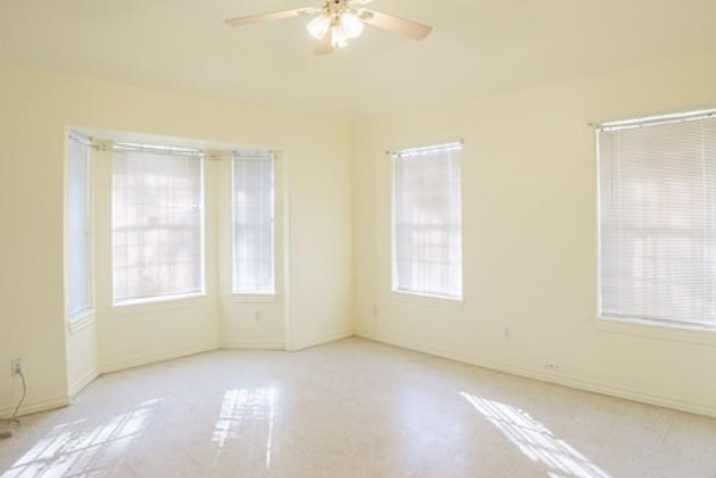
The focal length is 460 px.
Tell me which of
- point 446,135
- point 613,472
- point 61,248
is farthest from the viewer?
point 446,135

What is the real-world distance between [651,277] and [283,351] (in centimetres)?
366

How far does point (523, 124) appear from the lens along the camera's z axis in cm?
403

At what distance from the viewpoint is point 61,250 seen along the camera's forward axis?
3849 mm

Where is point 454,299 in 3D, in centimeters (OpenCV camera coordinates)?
(102, 62, 474)

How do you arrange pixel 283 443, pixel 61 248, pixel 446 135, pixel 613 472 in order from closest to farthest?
pixel 613 472 < pixel 283 443 < pixel 61 248 < pixel 446 135

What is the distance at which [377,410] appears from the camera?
11.7 feet

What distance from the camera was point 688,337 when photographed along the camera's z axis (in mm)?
3219

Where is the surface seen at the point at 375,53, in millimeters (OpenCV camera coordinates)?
(164, -1648, 3964)

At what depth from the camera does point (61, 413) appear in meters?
3.73

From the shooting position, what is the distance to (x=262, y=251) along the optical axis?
5.34 metres

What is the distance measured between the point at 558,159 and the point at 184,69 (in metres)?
3.31

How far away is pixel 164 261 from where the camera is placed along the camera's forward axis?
510 centimetres

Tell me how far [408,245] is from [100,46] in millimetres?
3380

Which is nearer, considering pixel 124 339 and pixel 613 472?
pixel 613 472

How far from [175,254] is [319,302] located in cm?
167

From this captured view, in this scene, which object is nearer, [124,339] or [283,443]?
[283,443]

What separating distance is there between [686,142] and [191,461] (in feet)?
13.1

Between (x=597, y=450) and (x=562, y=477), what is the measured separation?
43cm

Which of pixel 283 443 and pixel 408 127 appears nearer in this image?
pixel 283 443

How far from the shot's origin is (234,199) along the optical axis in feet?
17.4

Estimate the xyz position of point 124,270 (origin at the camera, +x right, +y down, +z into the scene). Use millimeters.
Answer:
(-2333, 304, 4852)

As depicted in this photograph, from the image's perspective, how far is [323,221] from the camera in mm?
5432
